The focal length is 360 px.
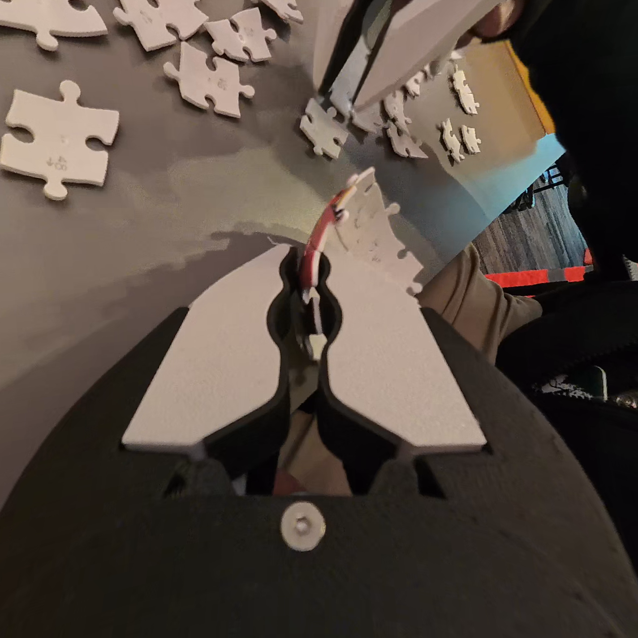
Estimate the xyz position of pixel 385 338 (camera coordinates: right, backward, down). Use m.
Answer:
(0.015, -0.087, 0.004)

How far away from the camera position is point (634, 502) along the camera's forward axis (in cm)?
19.8

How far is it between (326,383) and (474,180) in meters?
0.332

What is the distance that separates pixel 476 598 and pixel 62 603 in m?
0.049

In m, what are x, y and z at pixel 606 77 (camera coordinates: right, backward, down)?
(0.186, -0.223, -0.157)

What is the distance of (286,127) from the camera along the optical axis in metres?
0.174

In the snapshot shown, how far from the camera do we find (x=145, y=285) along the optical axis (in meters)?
0.119

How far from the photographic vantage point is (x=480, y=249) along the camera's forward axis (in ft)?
7.000

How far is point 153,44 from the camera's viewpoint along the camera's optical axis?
0.411ft

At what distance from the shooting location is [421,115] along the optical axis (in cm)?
28.1

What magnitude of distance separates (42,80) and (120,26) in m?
0.041

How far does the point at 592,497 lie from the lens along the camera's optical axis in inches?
2.41

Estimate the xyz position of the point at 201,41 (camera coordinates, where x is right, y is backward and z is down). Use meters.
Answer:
(-0.052, -0.144, -0.124)

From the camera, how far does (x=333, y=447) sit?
0.078 metres

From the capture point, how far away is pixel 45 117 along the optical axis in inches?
3.95

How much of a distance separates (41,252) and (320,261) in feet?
0.269

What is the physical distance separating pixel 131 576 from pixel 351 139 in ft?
0.725
